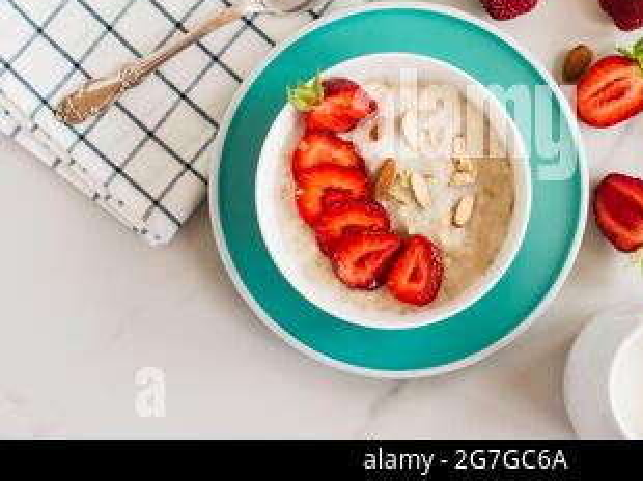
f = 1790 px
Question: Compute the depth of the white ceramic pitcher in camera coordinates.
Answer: Approximately 90.4 cm

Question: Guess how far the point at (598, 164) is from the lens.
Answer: Approximately 98.6 cm

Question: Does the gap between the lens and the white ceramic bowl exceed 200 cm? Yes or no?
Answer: No

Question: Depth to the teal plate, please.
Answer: Approximately 96.2 cm

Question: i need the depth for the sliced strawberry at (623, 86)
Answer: Approximately 97.1 cm

